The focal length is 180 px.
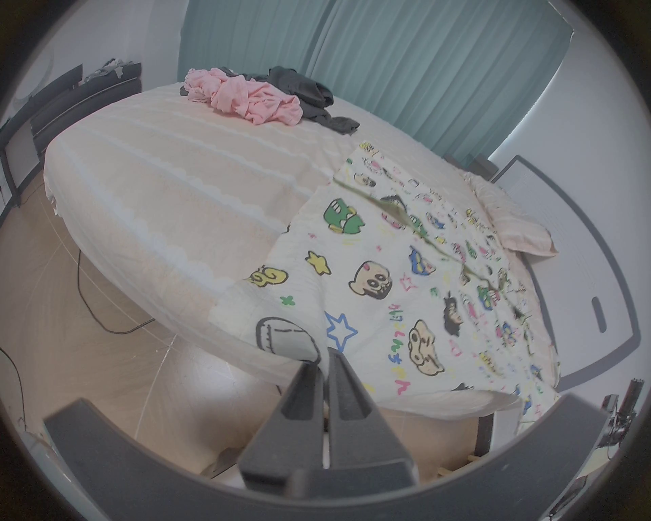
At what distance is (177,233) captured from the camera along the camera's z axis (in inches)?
5.10

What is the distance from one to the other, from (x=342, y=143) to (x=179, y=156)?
12.89 inches

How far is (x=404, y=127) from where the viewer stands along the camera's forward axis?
119.0cm

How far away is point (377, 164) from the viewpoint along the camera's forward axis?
12.99 inches

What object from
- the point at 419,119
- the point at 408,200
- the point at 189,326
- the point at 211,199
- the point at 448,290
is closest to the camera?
the point at 189,326

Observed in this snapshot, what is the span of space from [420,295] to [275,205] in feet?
0.599

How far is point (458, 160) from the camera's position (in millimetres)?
1295

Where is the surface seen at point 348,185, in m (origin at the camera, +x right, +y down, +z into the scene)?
(0.034, -0.112, 0.246)

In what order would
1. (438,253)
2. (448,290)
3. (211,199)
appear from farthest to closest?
1. (438,253)
2. (448,290)
3. (211,199)

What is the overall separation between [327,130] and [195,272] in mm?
444

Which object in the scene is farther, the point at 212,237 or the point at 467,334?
the point at 467,334

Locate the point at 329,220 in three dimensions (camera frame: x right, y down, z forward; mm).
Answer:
(4, -40, 173)

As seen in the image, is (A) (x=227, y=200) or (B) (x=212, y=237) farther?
(A) (x=227, y=200)

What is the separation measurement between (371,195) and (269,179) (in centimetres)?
14.7

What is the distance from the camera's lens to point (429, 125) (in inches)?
43.92

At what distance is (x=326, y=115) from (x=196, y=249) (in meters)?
0.523

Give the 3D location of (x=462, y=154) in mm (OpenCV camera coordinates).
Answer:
(1302, -1007, 1236)

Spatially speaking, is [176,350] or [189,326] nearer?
[189,326]

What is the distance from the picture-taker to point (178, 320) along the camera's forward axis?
12.7cm

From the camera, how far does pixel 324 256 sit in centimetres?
15.0

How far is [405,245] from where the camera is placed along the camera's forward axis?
0.200 metres

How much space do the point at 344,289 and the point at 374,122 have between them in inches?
38.74

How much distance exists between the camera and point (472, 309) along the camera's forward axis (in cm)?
19.6
